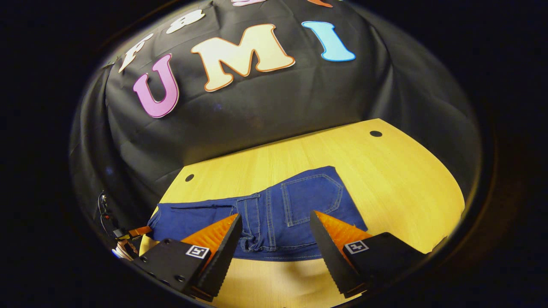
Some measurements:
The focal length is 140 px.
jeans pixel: (274, 214)
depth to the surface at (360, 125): 57 cm
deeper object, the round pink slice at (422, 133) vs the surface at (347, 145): not visible
